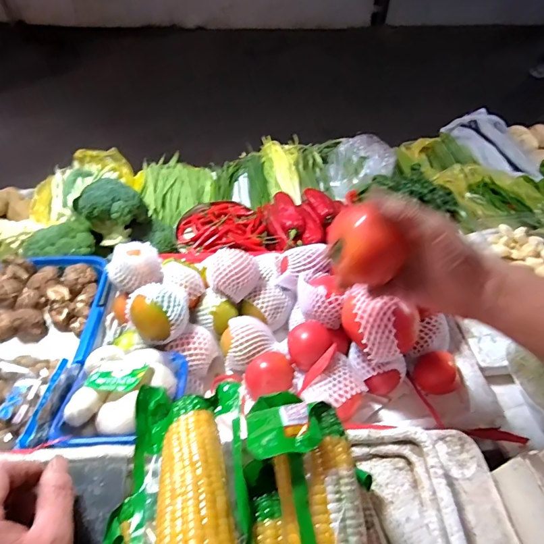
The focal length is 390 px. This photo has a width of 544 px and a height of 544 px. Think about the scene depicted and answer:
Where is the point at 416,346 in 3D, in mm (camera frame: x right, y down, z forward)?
(198, 102, 529)

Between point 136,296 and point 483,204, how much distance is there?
0.738m

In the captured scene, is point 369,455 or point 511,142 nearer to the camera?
point 369,455

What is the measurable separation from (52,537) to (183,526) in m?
0.088

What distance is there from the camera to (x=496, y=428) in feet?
1.514

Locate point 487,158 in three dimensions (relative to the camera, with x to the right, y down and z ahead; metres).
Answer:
(0.624, -0.327, 1.121)

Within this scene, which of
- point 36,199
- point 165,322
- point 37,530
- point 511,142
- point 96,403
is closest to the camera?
point 37,530

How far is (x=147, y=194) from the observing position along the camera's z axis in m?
1.012

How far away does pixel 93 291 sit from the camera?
56.5 centimetres

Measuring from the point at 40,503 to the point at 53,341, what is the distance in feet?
1.050

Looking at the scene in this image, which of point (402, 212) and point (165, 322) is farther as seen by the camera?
point (165, 322)

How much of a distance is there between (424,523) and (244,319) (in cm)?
31.7

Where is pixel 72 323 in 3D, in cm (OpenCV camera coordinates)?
(-28.2, 7.3, 54.7)

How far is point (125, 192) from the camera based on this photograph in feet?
2.369

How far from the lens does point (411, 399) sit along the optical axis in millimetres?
510

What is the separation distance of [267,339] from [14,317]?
34.9cm

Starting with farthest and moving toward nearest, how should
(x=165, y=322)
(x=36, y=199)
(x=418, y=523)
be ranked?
(x=36, y=199) > (x=165, y=322) > (x=418, y=523)

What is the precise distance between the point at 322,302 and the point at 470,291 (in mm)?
206

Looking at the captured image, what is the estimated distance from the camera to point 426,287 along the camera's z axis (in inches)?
14.43

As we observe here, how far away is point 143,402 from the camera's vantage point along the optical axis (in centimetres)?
33.7

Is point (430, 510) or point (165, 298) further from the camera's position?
point (165, 298)

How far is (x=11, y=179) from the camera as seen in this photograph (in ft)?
7.271

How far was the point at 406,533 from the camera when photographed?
1.030 ft
